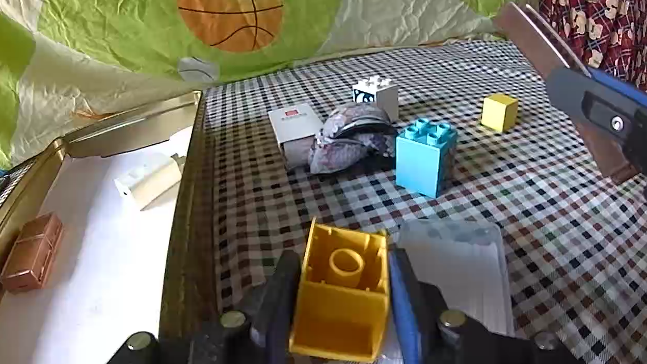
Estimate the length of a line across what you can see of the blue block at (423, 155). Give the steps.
Actual span: about 5.1 cm
Endpoints: (415, 193), (431, 121)
Span in the image = sqrt((431 - 415)^2 + (193 - 121)^2) = 74 px
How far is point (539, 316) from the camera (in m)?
0.122
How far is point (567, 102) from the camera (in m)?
0.104
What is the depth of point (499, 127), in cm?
27.4
